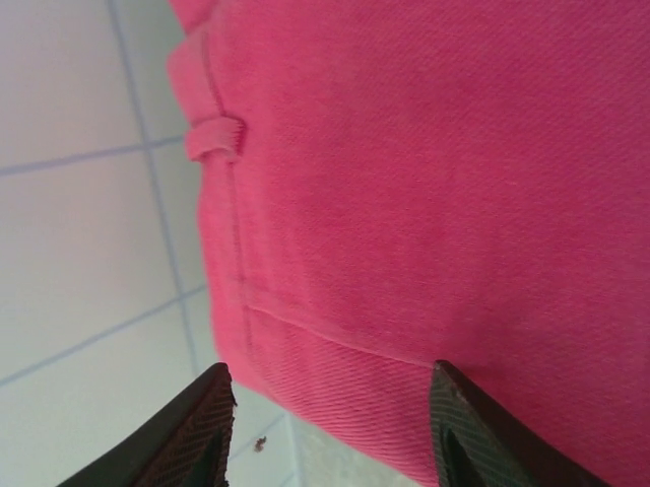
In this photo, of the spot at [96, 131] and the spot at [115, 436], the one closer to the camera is the spot at [96, 131].
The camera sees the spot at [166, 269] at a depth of 210 mm.
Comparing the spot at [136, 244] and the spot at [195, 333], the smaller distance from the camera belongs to the spot at [136, 244].
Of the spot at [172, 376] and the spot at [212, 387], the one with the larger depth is the spot at [172, 376].
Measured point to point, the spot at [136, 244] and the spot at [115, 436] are 104 mm apart.
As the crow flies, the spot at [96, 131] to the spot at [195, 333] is 121 mm.
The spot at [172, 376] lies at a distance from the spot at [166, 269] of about 66 mm.
